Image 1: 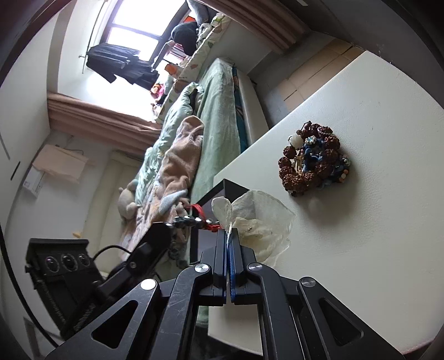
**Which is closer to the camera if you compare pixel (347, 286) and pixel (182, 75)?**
Pixel (347, 286).

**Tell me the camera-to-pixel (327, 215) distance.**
0.5 ft.

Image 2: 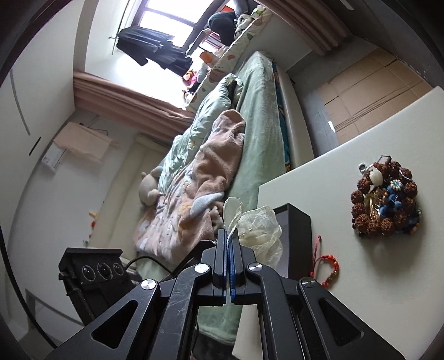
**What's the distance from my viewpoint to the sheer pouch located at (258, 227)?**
0.4 ft.

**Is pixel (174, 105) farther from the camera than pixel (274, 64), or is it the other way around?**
Pixel (174, 105).

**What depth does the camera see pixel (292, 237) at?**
0.6 ft.

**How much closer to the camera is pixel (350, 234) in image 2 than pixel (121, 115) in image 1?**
4.9 ft.

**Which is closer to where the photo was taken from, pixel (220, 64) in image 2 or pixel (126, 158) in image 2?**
Pixel (220, 64) in image 2.

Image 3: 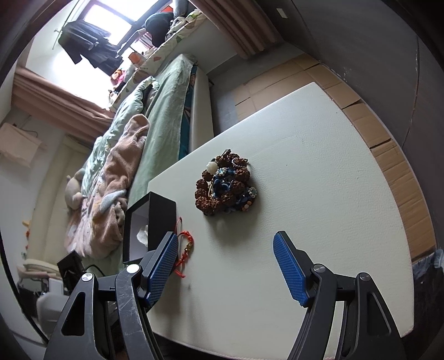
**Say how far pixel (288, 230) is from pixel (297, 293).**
0.4 ft.

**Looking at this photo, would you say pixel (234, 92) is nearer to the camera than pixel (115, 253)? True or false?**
False.

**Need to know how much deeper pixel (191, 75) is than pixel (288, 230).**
2.7 ft.

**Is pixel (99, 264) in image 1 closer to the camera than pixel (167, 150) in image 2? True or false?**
True.

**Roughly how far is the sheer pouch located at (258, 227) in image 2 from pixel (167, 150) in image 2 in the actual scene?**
8.2 ft.

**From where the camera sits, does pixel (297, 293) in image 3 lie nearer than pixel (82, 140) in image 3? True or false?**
True.

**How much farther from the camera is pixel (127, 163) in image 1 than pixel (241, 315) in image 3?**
6.9 ft.

